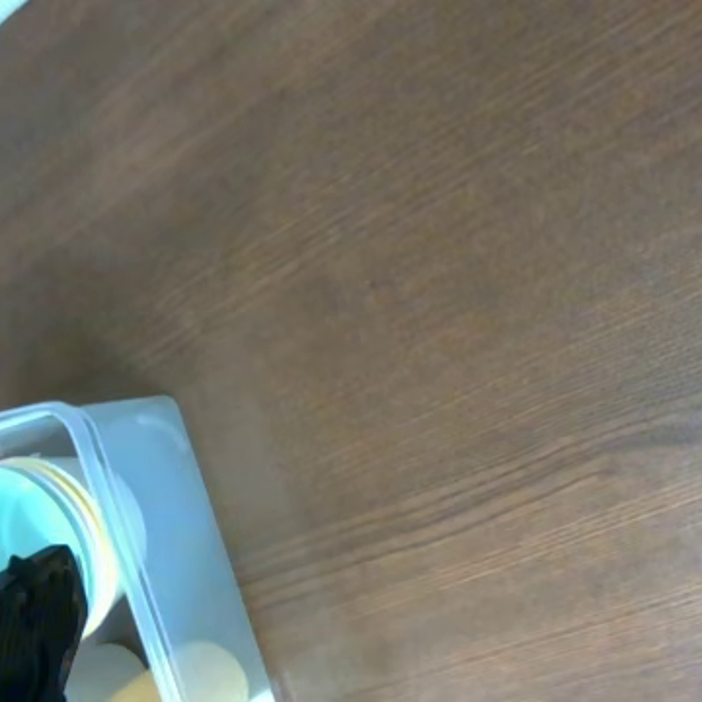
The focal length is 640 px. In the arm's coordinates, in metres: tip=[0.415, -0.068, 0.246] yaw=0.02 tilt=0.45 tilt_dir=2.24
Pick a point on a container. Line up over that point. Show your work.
Container: pixel (178, 615)
Spot straight below the gripper: (523, 381)
Offset right in the picture ≈ -0.170 m
Offset up in the picture ≈ -0.122 m
Picture right, in the arm's axes = (cos(yaw), sin(yaw)) = (cos(0.02), sin(0.02)) = (1.000, 0.020)
Picture up, in the arm's axes = (-sin(yaw), cos(yaw)) = (-0.020, 1.000)
Move = offset right × picture right + offset up × picture up = -0.170 × (1.000, 0.020) + (-0.122) × (-0.020, 1.000) = (-0.168, -0.125) m
New position = tip + move = (0.415, -0.068) + (-0.168, -0.125) = (0.247, -0.193) m
Distance to move = √((-0.168)² + (-0.125)²) = 0.209 m
Lined up to begin with (within 0.02 m)? 0.209 ≥ 0.02, so no
